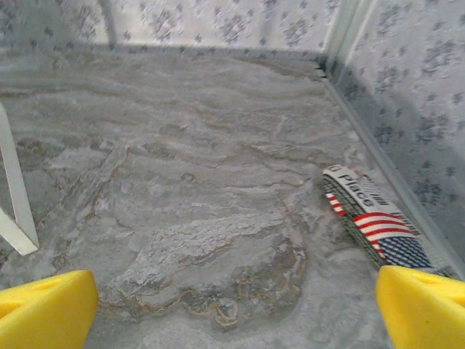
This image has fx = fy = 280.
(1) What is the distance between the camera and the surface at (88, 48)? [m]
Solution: 0.464m
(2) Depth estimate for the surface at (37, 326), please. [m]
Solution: 0.068m
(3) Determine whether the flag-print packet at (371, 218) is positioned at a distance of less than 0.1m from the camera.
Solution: no
